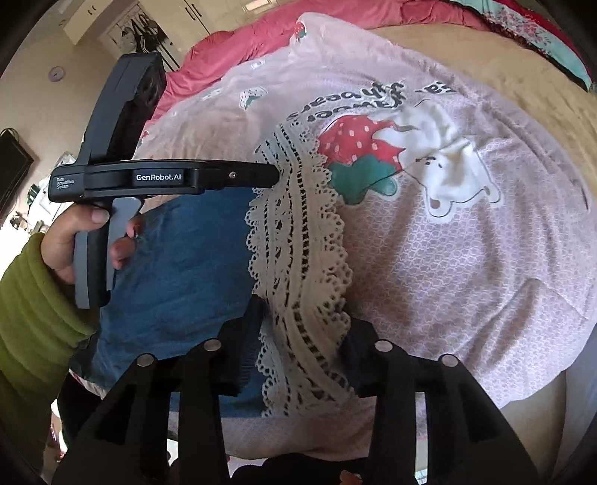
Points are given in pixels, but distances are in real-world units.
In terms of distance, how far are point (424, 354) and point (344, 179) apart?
11.6cm

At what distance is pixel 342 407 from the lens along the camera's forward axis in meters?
0.097

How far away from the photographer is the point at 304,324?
0.333 ft

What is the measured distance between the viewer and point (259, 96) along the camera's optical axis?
1.024 ft

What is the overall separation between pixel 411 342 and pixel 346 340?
3.7cm

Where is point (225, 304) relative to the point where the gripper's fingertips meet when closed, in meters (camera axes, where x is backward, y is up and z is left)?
(-0.013, -0.002, 0.048)

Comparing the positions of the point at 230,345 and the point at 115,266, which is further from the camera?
the point at 115,266

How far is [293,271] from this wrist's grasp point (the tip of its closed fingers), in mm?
25

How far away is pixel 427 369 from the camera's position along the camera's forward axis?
0.065 meters

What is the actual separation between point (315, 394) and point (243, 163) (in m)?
0.149

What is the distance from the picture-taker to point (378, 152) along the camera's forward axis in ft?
0.485

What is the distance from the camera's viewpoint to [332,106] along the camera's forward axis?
213mm

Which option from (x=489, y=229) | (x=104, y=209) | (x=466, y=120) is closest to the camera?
(x=489, y=229)

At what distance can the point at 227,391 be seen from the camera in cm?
6.2

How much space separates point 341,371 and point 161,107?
37.39 inches

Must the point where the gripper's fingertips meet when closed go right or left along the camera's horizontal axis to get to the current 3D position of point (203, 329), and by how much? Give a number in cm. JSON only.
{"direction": "left", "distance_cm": 6.5}

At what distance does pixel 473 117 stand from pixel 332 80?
187mm

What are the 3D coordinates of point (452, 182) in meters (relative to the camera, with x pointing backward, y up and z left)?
(-0.117, 0.041, -0.099)

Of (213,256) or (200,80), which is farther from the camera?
(200,80)

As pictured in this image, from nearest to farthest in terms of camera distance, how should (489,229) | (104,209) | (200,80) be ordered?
(489,229) < (104,209) < (200,80)

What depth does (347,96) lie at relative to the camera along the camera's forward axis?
0.215 m

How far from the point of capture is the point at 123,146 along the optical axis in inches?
4.39

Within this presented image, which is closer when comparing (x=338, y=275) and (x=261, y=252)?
(x=338, y=275)

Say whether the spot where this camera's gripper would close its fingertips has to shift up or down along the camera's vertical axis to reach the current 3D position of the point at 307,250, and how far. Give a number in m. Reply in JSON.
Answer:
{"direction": "up", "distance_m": 0.034}

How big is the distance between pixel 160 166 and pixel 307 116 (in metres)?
0.171

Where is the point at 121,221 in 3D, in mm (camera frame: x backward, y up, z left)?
(-133, 18, 130)

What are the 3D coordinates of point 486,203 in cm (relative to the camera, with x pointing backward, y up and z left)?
(-10.2, 2.6, -11.6)
